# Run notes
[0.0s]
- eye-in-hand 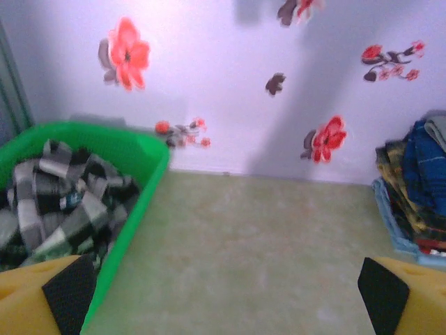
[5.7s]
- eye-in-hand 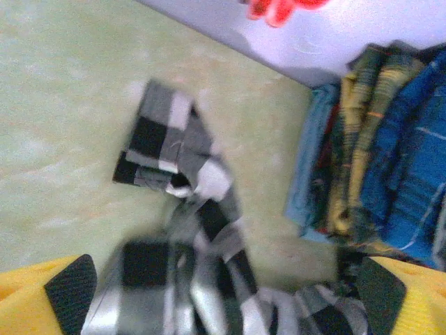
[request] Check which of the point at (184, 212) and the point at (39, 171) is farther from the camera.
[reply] The point at (184, 212)
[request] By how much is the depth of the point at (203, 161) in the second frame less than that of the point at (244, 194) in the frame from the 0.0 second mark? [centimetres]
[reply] 32.2 cm
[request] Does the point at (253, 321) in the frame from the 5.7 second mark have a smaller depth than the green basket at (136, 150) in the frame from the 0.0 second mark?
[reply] Yes
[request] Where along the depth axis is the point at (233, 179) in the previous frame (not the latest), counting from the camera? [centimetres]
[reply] 61.5 cm
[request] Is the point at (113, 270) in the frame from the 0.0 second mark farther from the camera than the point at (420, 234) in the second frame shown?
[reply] Yes
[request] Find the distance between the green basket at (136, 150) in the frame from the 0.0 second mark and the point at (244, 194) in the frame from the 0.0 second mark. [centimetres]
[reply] 23.8 cm
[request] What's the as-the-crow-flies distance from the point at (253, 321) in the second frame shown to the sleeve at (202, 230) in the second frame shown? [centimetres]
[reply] 8.7 cm
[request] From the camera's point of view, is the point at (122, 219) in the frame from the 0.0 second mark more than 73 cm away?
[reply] No
